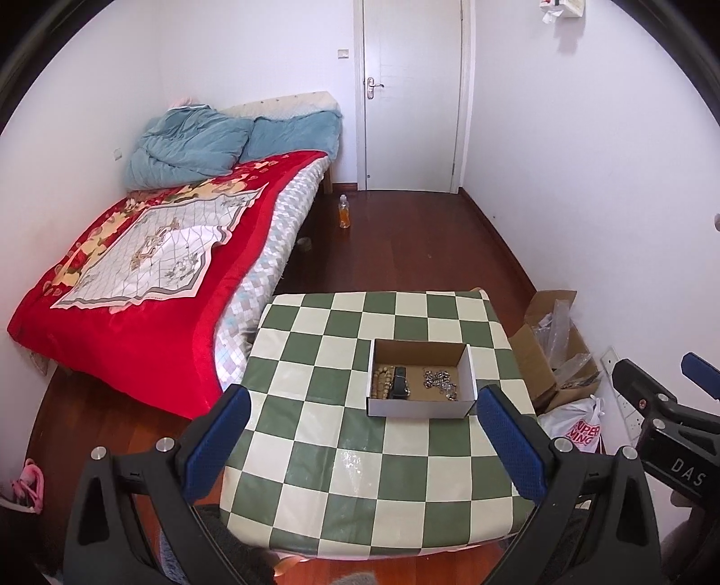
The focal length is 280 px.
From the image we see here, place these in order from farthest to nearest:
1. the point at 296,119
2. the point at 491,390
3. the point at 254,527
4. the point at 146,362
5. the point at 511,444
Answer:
the point at 296,119, the point at 146,362, the point at 254,527, the point at 491,390, the point at 511,444

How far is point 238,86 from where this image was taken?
61.44 inches

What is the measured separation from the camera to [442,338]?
0.57 metres

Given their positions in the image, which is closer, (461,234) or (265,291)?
(265,291)

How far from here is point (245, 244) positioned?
2.599ft

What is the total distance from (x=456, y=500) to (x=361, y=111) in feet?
7.82

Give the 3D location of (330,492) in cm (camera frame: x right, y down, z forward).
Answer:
(-4.7, 28.7, 35.0)

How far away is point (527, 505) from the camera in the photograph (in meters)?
0.30

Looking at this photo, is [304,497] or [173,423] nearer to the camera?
[304,497]

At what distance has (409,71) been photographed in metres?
1.56

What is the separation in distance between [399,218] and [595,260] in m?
1.39

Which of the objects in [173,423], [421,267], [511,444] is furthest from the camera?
[421,267]

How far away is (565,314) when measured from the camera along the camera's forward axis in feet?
2.88

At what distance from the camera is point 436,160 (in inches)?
83.27

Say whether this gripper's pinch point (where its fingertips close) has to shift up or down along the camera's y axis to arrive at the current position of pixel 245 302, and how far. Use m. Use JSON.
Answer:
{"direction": "up", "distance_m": 0.041}

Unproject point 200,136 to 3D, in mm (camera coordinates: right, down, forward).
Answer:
(-1133, -1186, 1429)

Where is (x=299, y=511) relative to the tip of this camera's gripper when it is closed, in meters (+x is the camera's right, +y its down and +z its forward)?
(-0.094, 0.278, 0.193)

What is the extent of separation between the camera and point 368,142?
202.5 centimetres

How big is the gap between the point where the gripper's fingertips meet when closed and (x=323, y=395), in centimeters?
37.8

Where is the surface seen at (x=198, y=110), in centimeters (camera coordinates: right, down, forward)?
(-128.1, -151.6, 147.2)

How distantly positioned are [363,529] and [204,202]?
1385 millimetres

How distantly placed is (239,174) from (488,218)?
172.0cm

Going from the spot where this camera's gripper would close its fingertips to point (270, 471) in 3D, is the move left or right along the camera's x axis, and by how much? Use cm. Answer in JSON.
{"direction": "left", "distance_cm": 14.8}

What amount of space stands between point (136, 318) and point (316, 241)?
50.28 inches

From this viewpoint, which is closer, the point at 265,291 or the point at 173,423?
the point at 265,291

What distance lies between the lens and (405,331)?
586 millimetres

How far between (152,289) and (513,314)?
4.822 ft
